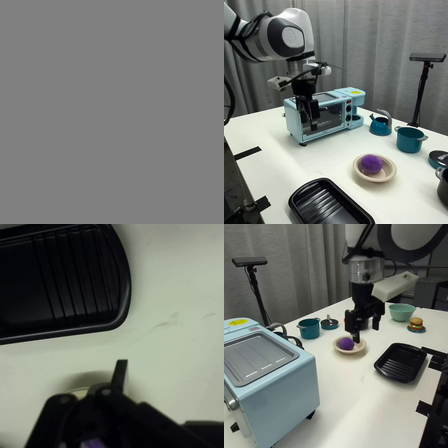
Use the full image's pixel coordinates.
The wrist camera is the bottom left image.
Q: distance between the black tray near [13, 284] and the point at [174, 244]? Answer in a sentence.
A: They're about 24.3 centimetres apart.
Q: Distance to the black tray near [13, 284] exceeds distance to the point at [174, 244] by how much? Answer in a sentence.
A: That's about 6.8 centimetres.
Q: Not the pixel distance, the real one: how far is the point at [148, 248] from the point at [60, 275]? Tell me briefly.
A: About 13.0 centimetres.
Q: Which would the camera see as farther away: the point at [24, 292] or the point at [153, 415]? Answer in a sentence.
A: The point at [24, 292] is the more distant one.
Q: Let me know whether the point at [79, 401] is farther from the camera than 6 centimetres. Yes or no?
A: yes
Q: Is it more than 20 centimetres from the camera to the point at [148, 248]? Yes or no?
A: yes
